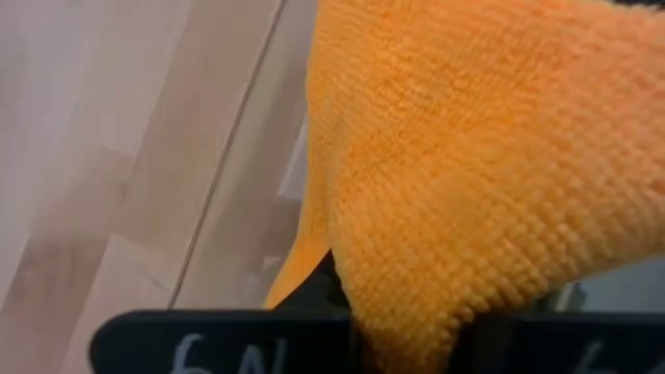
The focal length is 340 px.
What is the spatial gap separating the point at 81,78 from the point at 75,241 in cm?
9.9

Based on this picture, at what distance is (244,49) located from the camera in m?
0.20

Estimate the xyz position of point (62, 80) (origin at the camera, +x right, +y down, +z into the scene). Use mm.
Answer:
(-164, -66, 203)

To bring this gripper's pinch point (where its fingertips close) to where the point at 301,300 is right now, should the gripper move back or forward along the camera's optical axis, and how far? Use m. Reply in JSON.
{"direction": "back", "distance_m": 0.047}

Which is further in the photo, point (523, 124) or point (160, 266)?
point (160, 266)

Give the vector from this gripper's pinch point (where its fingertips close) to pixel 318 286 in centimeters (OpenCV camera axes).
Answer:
(-1.3, 0.1, -4.2)

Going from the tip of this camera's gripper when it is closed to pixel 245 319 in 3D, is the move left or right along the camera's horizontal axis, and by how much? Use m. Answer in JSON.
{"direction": "left", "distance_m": 0.019}

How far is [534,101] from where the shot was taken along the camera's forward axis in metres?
0.06

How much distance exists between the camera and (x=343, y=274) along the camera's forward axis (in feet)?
0.23

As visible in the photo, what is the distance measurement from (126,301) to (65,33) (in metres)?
0.17

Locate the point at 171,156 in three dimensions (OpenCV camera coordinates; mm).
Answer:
(-97, -19, 201)

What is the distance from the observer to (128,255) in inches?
7.95

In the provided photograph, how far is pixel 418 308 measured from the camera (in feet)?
0.20

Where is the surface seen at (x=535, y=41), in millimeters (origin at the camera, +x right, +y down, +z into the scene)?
(38, -27, 62)

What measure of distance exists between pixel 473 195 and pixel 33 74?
0.858ft

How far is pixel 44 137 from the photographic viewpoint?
20.3cm

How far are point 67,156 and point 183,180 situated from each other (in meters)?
0.07

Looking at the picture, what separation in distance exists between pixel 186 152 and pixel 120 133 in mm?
43

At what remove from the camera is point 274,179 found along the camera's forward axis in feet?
0.66

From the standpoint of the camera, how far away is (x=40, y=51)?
0.20 meters

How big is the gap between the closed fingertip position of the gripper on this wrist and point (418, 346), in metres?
0.05

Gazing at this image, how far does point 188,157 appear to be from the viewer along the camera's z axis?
7.92 inches

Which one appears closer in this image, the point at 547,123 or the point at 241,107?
the point at 547,123

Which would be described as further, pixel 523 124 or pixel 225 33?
pixel 225 33

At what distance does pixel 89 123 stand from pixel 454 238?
0.23 metres
